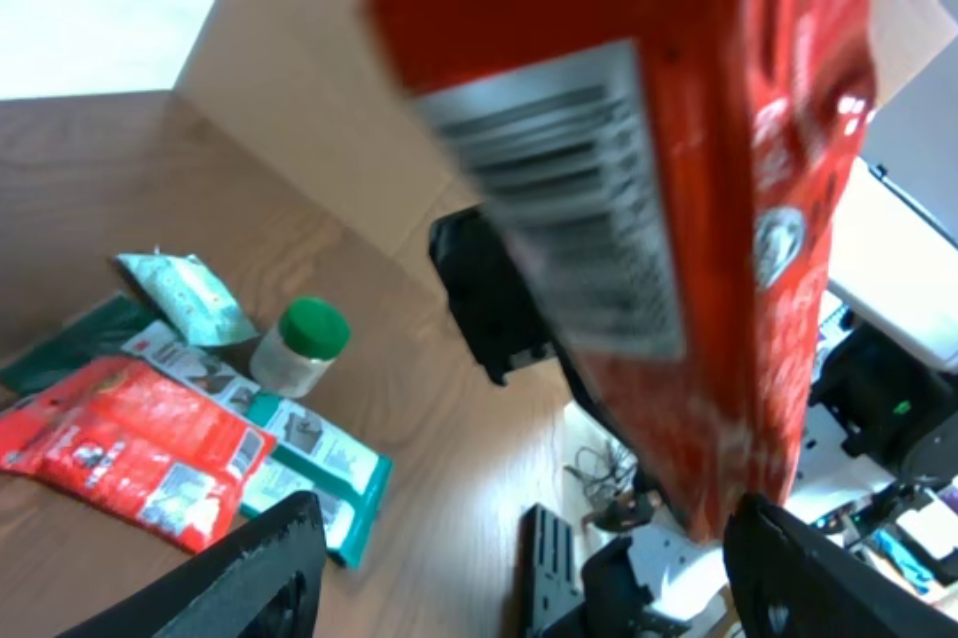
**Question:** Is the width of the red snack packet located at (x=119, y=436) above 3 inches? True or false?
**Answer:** true

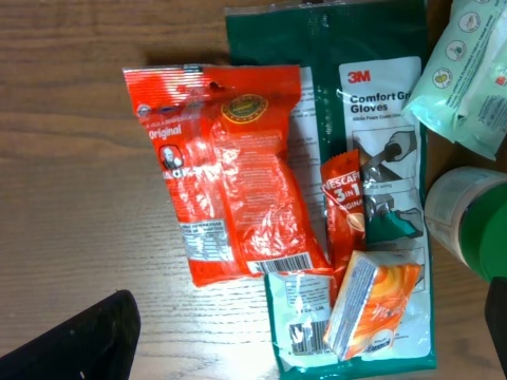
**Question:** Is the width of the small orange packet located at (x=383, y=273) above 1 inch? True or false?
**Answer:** true

